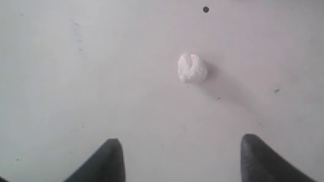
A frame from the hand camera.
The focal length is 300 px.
Query: What about the white crumb @ (191, 68), within 5 inches of the jaw tips?
Result: Yes
